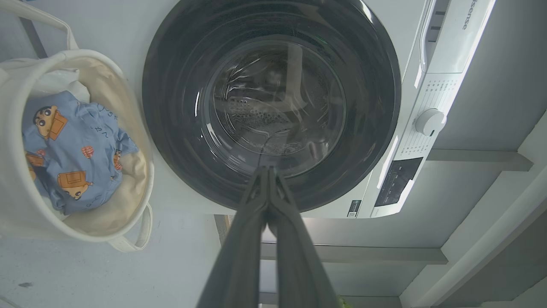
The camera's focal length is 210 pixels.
Question: Nearer to camera: the door at (274, 102), or pixel (182, 248)?
Answer: The door at (274, 102).

Question: Next, the distance between the door at (274, 102) and the knob at (429, 122). (Unit: cm) No need to be exact.
Answer: Approximately 32 cm.

Question: Where along the depth axis is the knob at (429, 122), counting from the camera? (Unit: cm) No need to be exact.
Answer: Approximately 41 cm.

Question: Which one's further back, pixel (261, 129) or pixel (196, 224)?
Answer: Pixel (196, 224).

Question: how far away is pixel (79, 172) from the camera in this shot
(Unit: cm) No need to be exact.
Answer: Approximately 33 cm.

Question: What distance is pixel (425, 25) from the camera at? (Unit: cm) No need to be exact.
Answer: Approximately 33 cm.

